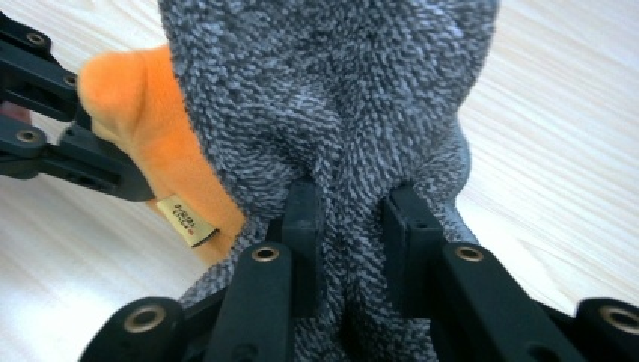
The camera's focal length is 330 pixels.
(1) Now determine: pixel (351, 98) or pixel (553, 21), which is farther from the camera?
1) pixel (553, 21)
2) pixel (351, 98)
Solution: 1
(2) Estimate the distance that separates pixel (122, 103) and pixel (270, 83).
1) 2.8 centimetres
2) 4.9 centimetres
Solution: 2
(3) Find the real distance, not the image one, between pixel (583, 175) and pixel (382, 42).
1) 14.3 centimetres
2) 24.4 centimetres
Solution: 2
